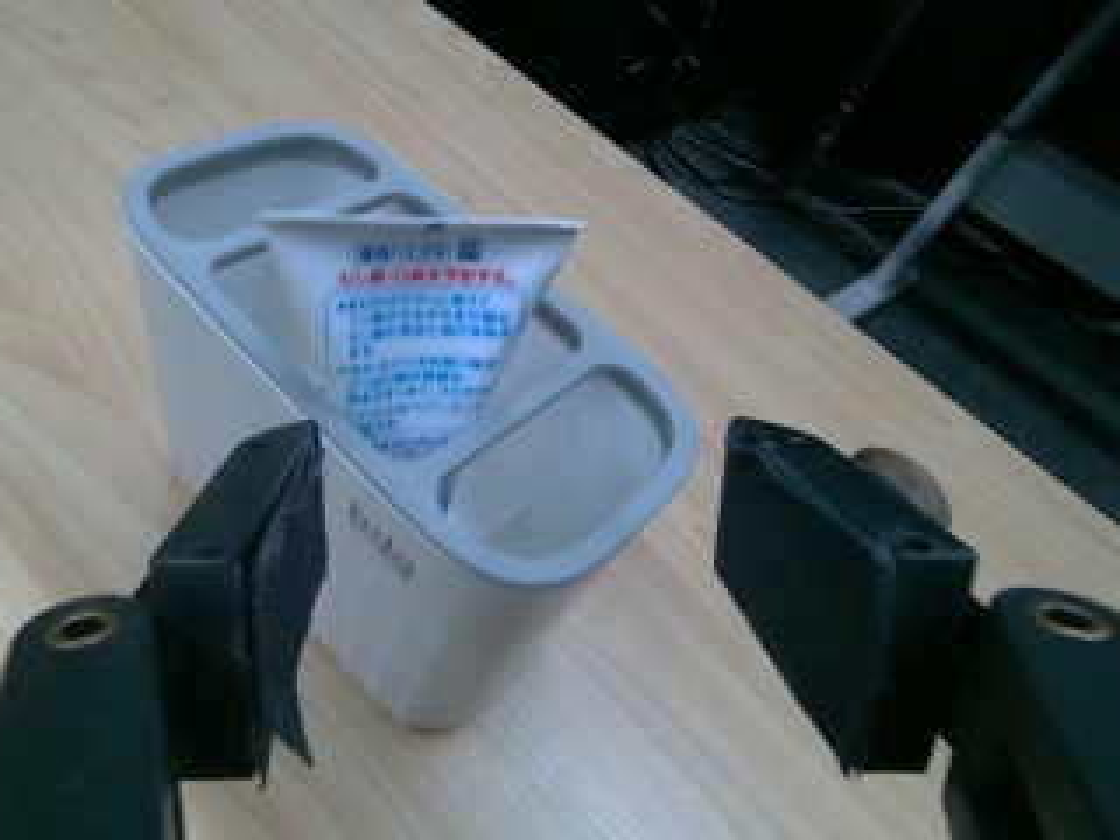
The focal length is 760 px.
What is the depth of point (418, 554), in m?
0.158
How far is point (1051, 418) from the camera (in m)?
1.580
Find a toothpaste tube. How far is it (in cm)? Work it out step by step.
Pixel: (421, 330)
Endpoints: (408, 460), (420, 219)
Apparent size = √((420 - 408)² + (460 - 219)²) = 241 px
True size ≈ 5.0 cm
Distance from the camera = focal length × true size / apparent size = 760 × 5.0 / 241 = 15.8 cm
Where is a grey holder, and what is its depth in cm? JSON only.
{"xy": [421, 526], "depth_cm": 15.1}
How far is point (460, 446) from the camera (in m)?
0.162
